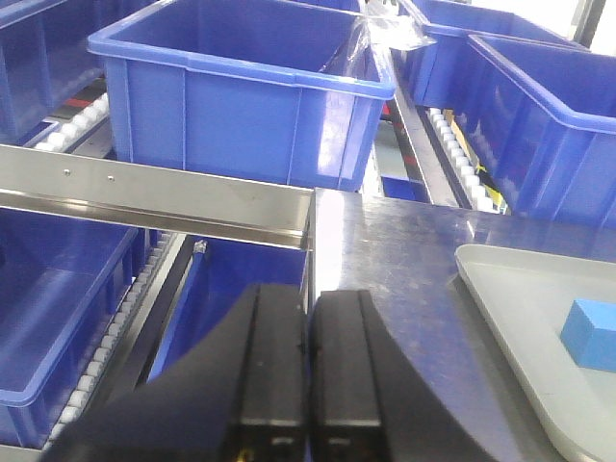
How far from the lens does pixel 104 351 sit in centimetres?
104.5

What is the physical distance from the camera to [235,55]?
0.93 m

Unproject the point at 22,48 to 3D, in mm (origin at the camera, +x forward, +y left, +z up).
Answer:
(623, 359, 213)

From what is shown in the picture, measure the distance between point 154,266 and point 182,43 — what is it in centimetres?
64.9

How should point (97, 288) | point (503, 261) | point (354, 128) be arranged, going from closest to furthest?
point (503, 261), point (354, 128), point (97, 288)

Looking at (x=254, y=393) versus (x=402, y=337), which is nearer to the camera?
(x=254, y=393)

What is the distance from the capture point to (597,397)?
31.8 cm

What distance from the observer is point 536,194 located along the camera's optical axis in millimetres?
590

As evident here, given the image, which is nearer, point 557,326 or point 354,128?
point 557,326

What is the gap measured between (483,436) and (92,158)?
1.726 feet

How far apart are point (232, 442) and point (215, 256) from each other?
112.8 centimetres

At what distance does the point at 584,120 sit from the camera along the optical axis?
52.7cm

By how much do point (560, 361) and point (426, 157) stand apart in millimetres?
445

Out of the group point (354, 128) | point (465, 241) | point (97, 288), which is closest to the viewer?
point (465, 241)

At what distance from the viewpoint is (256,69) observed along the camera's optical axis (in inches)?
20.74

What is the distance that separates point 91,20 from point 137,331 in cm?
67.8

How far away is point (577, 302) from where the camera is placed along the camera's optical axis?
0.35m

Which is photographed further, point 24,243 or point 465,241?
point 24,243

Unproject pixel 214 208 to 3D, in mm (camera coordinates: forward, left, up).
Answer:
(635, 112, 4)

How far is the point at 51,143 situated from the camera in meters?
0.67

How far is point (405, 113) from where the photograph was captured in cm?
91.0

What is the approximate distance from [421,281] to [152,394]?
15.18 inches

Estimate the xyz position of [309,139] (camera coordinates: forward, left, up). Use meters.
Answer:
(0.585, -0.014, 0.089)
